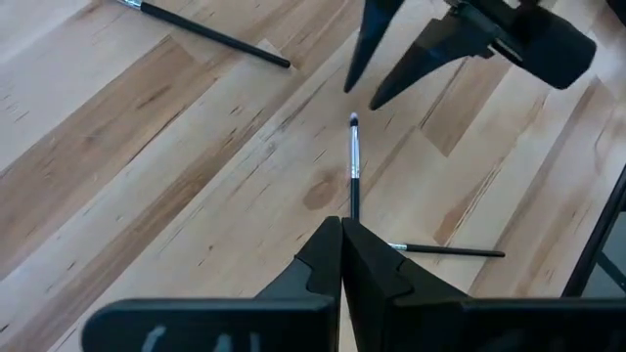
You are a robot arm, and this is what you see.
Query: What's the depth of the spot at pixel (113, 154) in this frame? A rough figure will do. Answer in a sentence.
Result: The camera sees the spot at pixel (113, 154) at a depth of 20 centimetres.
Query: What's the depth to the spot at pixel (456, 257)? A rough figure will do. Answer in a sentence.
Result: In camera coordinates, the spot at pixel (456, 257) has a depth of 27 centimetres.
Query: Farther one, the spot at pixel (354, 26) or the spot at pixel (599, 143)? Answer in a sentence.
Result: When the spot at pixel (354, 26) and the spot at pixel (599, 143) are compared by camera distance, the farther is the spot at pixel (599, 143).
Query: Compute the depth of the spot at pixel (191, 53) in camera coordinates. A rough figure will do. Answer in a sentence.
Result: Relative to the camera, the spot at pixel (191, 53) sits at a depth of 22 centimetres.
